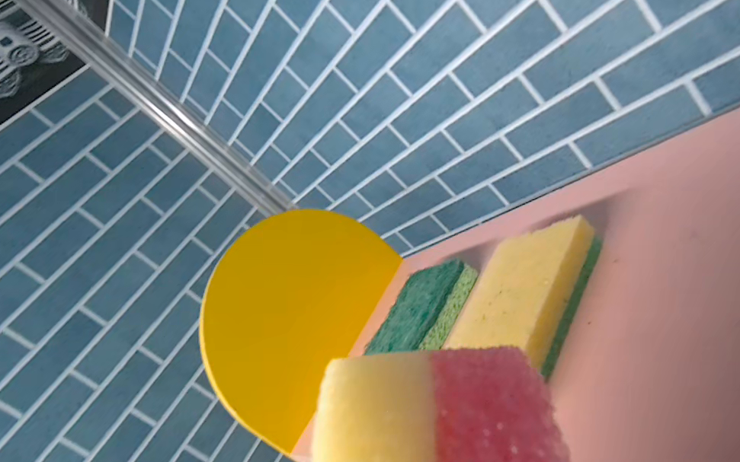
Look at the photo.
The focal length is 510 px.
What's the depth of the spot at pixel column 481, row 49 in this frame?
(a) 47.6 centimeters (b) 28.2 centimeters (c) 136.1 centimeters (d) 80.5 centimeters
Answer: a
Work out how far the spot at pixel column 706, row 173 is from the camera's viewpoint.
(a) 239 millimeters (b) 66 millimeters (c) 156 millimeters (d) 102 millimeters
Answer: a
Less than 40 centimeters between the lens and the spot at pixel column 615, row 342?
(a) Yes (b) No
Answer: a
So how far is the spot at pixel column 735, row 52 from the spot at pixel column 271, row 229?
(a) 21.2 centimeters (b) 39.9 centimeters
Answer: b
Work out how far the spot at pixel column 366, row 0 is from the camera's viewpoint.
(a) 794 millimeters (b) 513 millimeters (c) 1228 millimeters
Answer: b
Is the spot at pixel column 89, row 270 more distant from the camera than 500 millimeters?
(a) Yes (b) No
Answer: a
